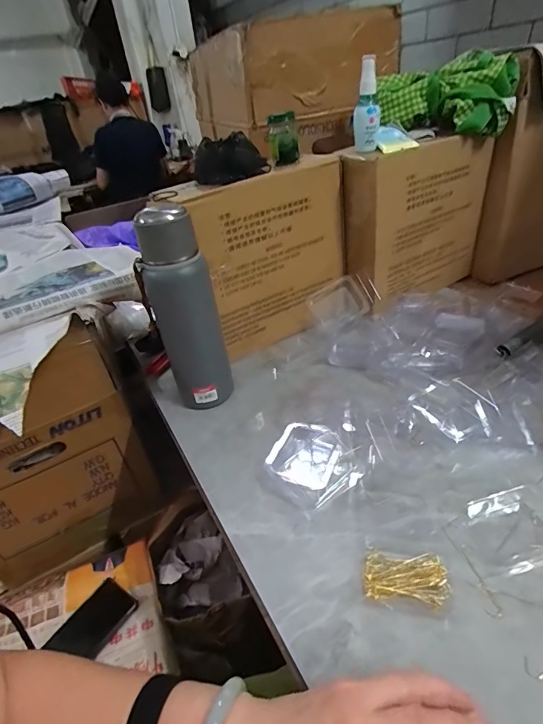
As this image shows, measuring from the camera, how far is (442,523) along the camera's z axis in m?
0.404

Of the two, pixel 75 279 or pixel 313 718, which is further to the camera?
pixel 75 279

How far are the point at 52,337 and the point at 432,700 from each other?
532mm

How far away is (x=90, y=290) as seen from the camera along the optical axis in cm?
59.6

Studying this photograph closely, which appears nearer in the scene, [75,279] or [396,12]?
[75,279]

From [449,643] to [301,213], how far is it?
0.572m

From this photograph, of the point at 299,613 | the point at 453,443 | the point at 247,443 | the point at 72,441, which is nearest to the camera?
the point at 299,613

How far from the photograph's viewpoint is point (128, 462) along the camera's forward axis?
3.335 ft

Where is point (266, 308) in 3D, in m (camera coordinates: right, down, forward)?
(-0.009, -0.090, 0.684)

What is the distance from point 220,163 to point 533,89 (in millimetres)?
519

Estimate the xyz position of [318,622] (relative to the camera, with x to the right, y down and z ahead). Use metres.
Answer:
(0.041, 0.224, 0.344)

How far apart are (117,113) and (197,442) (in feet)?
8.241

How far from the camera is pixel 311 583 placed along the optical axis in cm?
37.1

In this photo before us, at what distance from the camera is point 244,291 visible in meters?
0.648

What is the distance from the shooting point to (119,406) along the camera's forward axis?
2.255 feet

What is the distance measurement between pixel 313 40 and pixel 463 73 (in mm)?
278

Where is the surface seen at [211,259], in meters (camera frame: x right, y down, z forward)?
(-0.088, -0.150, 0.592)

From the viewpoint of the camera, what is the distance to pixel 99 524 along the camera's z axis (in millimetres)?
783

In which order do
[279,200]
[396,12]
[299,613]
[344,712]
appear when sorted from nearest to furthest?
[344,712] < [299,613] < [279,200] < [396,12]

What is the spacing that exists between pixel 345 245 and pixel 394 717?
633 mm

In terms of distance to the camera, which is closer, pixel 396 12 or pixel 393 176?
pixel 393 176

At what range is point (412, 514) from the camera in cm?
41.5

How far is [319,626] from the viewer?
342 millimetres
